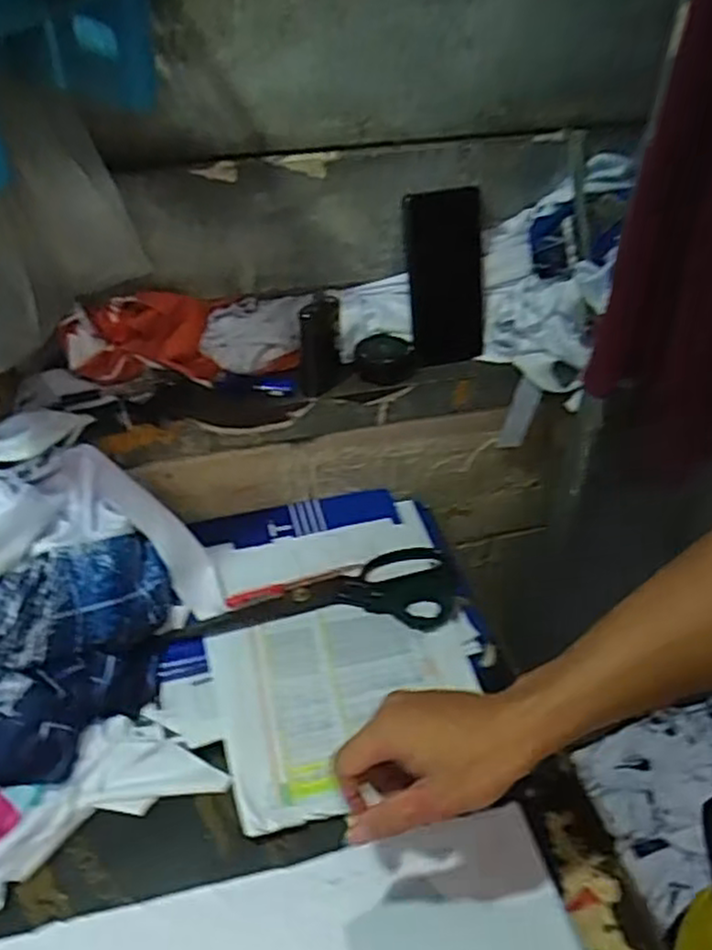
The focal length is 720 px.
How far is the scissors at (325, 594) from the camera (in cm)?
70.9
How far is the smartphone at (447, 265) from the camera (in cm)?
72.4
